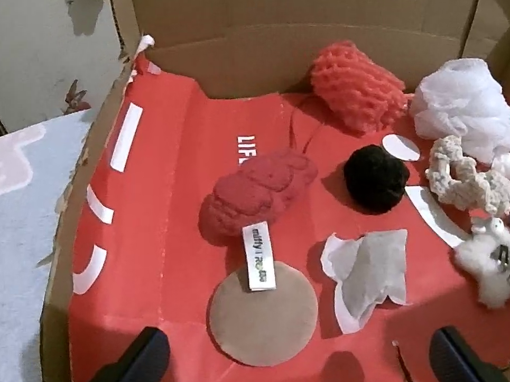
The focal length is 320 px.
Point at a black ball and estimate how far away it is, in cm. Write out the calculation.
Location: (375, 175)
Edges: (347, 160), (402, 197)
Span in the image = sqrt((402 - 347)^2 + (197 - 160)^2) = 66 px
Physical span ≈ 4.0 cm
Depth = focal length * physical span / span in the image = 320 * 4.0 / 66 = 19.4 cm
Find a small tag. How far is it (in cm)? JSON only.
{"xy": [258, 239], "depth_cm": 15.9}
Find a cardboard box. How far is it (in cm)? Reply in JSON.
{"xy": [240, 18], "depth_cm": 20.1}
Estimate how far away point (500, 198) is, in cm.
16.8
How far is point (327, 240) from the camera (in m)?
0.174
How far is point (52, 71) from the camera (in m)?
0.840
